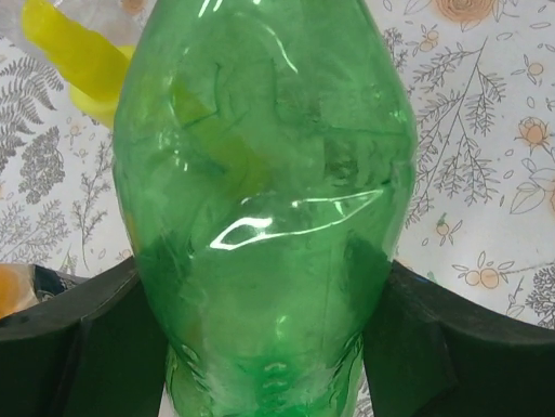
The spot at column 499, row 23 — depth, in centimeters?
31 cm.
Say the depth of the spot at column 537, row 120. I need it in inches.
11 in.
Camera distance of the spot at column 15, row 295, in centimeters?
17 cm.
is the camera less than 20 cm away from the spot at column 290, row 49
Yes.
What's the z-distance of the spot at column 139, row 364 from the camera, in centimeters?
10 cm.
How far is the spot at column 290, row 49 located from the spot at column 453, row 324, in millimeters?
60 mm.
